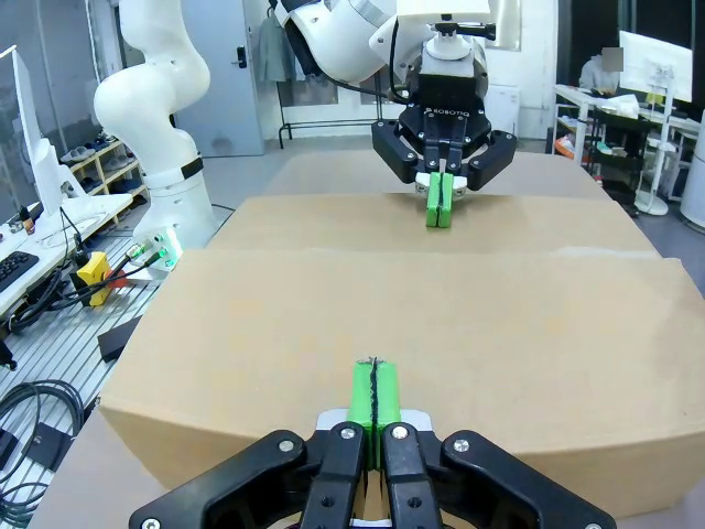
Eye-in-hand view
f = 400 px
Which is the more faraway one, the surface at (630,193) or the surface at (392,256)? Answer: The surface at (630,193) is more distant.
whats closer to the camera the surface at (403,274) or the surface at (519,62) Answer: The surface at (403,274) is nearer the lens.
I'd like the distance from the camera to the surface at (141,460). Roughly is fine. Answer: 20 centimeters.
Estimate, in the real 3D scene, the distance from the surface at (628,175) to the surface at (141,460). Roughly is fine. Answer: Around 314 centimeters, point to point.
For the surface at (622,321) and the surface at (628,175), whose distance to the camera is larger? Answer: The surface at (628,175) sits farther back.
